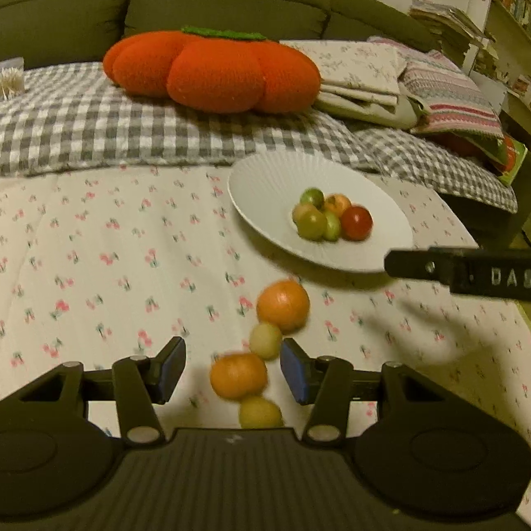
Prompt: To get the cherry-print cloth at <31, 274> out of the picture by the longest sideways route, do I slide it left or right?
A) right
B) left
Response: A

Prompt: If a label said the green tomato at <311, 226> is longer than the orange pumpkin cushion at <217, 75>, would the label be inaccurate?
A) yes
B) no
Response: A

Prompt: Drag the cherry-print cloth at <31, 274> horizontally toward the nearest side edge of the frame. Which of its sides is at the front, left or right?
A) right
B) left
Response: B

